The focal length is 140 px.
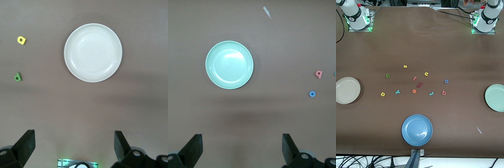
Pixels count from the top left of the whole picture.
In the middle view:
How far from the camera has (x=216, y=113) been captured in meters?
0.609

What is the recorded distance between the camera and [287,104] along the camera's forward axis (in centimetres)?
60.3

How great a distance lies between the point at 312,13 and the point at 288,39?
14.0 centimetres

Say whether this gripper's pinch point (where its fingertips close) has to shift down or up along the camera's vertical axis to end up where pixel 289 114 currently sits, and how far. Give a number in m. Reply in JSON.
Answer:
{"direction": "down", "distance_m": 0.072}

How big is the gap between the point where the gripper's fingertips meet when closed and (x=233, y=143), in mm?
517

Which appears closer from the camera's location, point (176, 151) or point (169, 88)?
point (169, 88)

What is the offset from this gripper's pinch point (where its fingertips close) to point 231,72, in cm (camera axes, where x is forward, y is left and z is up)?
(41.8, 7.6, 11.3)

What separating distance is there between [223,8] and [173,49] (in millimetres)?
274

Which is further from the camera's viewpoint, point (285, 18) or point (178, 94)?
point (178, 94)

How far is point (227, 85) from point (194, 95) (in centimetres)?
16.1

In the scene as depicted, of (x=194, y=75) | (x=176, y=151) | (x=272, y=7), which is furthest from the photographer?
(x=176, y=151)

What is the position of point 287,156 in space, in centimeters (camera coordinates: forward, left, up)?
(12.6, -3.4, -6.8)

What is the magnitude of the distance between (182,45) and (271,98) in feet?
1.455

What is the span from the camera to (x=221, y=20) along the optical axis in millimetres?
558

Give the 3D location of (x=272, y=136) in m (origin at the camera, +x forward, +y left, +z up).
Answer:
(0.623, -0.096, -0.242)

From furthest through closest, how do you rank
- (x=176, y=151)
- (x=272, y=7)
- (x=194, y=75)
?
(x=176, y=151)
(x=194, y=75)
(x=272, y=7)

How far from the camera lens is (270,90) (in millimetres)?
595

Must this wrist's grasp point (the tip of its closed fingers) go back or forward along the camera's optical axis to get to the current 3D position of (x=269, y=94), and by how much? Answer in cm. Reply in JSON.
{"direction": "forward", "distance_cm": 43.4}

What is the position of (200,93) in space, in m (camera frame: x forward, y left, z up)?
(0.598, 0.229, -0.041)

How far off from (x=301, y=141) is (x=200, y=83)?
1.741ft

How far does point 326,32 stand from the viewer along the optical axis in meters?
0.563

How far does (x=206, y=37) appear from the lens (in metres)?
0.567

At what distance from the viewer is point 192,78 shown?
0.590 m

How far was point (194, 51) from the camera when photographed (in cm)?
57.4

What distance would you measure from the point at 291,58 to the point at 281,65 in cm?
5.0

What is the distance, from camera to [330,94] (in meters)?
0.597

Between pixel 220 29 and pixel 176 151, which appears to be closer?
pixel 220 29
